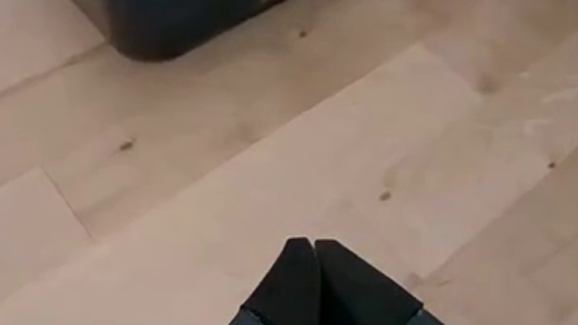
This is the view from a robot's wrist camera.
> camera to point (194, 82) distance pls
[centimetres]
26.4 cm
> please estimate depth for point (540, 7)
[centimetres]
32.3 cm
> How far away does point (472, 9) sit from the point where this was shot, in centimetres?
31.5 cm
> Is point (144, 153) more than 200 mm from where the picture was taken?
yep
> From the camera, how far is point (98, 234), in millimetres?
217 mm
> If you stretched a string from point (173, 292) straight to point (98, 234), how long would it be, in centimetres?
4.0 cm
